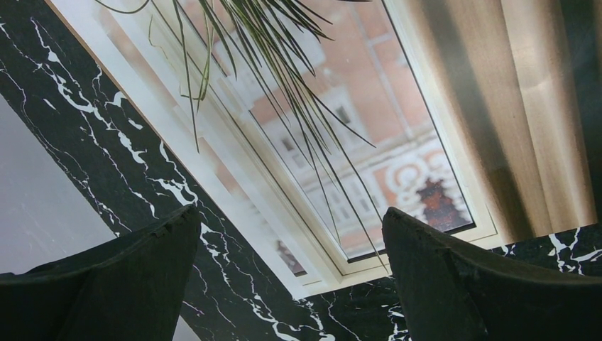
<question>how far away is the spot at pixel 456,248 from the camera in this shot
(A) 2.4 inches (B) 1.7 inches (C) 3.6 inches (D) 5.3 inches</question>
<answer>C</answer>
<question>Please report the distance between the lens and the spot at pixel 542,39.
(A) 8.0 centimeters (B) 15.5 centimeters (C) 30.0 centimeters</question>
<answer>B</answer>
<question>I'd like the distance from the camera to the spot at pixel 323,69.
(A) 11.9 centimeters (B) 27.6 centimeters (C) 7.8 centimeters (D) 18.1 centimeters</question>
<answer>D</answer>
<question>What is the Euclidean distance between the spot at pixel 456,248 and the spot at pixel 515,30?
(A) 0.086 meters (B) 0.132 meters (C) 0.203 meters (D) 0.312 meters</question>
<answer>B</answer>
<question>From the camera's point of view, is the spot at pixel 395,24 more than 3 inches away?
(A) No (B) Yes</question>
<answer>B</answer>
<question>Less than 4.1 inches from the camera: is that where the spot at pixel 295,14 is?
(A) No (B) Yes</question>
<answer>A</answer>
